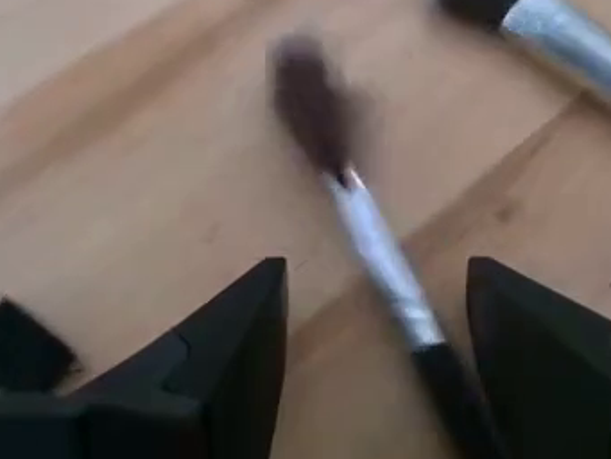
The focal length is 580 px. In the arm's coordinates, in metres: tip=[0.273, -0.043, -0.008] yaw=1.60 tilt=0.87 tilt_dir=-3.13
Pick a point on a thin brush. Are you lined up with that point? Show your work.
Thin brush: pixel (359, 208)
Going straight down, the gripper lands at: (380, 288)
Gap right in the picture ≈ -0.004 m
Gap up in the picture ≈ 0.017 m
Picture right, in the arm's axes = (cos(yaw), sin(yaw)) = (cos(1.60), sin(1.60)) = (-0.029, 1.000)
Picture up, in the arm's axes = (-sin(yaw), cos(yaw)) = (-1.000, -0.029)
Move = gap right × picture right + gap up × picture up = -0.004 × (-0.029, 1.000) + 0.017 × (-1.000, -0.029) = (-0.017, -0.004) m
Target = tip + move = (0.273, -0.043) + (-0.017, -0.004) = (0.256, -0.047) m
Length of the move = √((-0.017)² + (-0.004)²) = 0.017 m
Lined up (within 0.02 m)? 0.017 < 0.02, so yes
